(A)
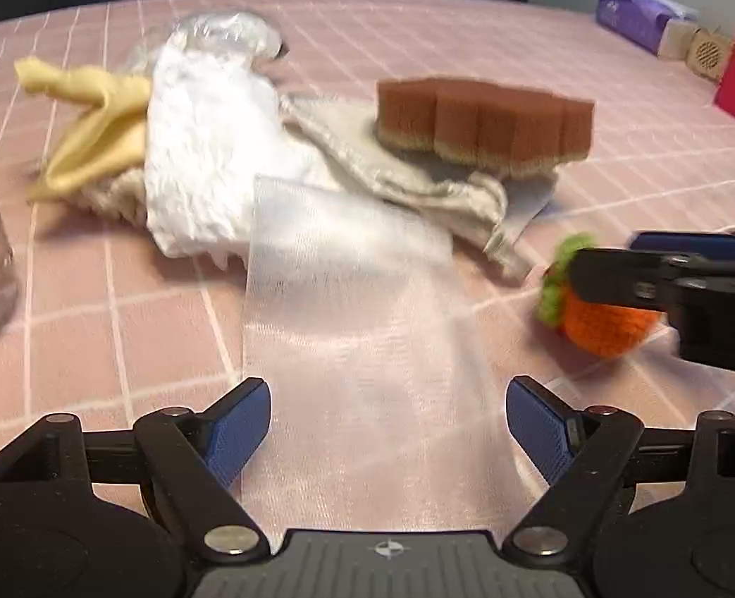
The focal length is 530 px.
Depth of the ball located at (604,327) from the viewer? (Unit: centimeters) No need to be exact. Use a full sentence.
Measured from the camera, the ball located at (604,327) is 18 cm away.
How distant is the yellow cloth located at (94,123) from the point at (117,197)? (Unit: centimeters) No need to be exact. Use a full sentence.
Between the point at (117,197) and the yellow cloth located at (94,123), the distance is 3 cm.
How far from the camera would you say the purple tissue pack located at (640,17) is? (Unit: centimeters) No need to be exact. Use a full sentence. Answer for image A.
Looking through the camera, the purple tissue pack located at (640,17) is about 66 cm away.
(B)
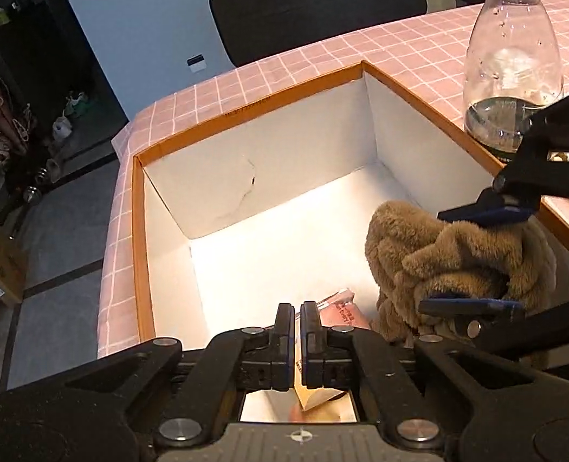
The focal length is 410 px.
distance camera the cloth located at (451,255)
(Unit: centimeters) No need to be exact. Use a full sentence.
The z-distance from the camera to the cloth located at (451,255) is 15 cm.
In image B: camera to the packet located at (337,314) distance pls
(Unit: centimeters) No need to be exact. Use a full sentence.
Judging by eye, the packet located at (337,314) is 26 cm from the camera.
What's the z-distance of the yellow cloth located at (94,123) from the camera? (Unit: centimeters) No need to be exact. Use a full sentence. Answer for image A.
In camera coordinates, the yellow cloth located at (94,123) has a depth of 19 cm.
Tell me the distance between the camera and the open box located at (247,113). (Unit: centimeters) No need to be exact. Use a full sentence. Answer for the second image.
The photo places the open box located at (247,113) at a depth of 32 cm.
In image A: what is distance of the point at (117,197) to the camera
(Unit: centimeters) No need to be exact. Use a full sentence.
The point at (117,197) appears at a camera distance of 21 cm.
